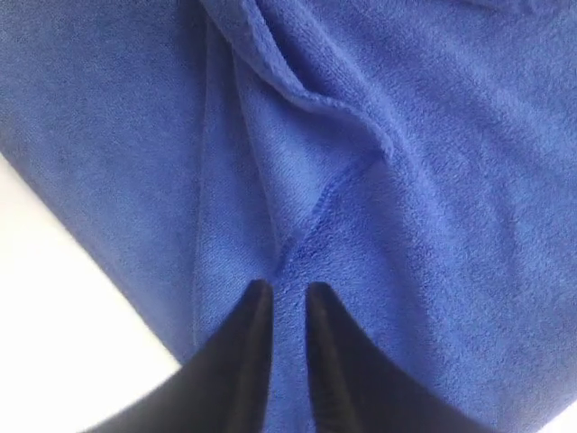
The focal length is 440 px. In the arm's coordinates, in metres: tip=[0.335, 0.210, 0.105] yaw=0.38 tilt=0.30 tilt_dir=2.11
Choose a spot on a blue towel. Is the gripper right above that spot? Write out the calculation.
Blue towel: at (375, 148)
Spot straight below the gripper: (292, 254)
Gap right in the picture ≈ 0.036 m
Gap up in the picture ≈ 0.050 m
Picture right, in the arm's axes = (cos(yaw), sin(yaw)) = (cos(0.38), sin(0.38)) = (0.929, 0.371)
Picture up, in the arm's axes = (-sin(yaw), cos(yaw)) = (-0.371, 0.929)
Move = gap right * picture right + gap up * picture up = 0.036 * (0.929, 0.371) + 0.050 * (-0.371, 0.929) = (0.015, 0.060) m
Target = tip + move = (0.335, 0.210) + (0.015, 0.060) = (0.350, 0.270) m
Length of the move = sqrt(0.015^2 + 0.060^2) = 0.062 m
Lined up (within 0.02 m)? 0.062 >= 0.02, so no
